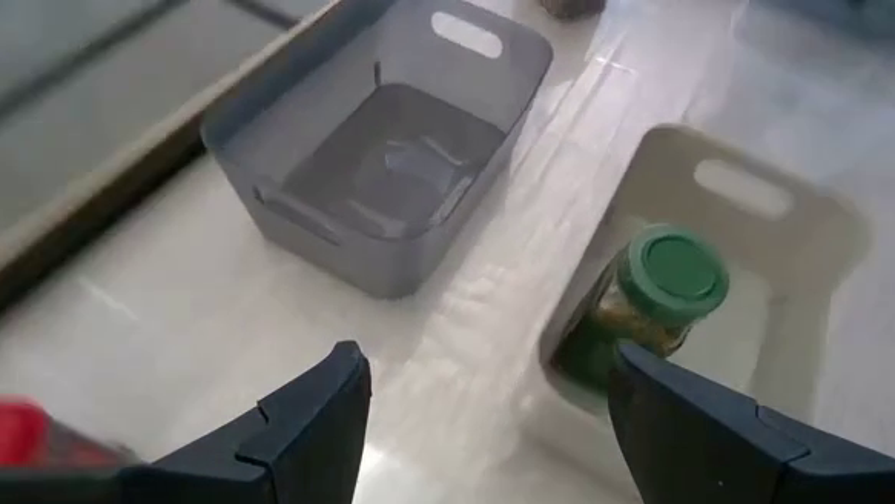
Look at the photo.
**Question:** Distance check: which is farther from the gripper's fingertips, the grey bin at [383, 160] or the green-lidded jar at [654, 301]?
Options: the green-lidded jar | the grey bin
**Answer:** the grey bin

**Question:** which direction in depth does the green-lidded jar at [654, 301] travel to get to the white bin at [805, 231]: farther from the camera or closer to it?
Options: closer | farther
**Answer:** farther

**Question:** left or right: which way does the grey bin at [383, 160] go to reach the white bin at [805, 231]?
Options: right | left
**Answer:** right

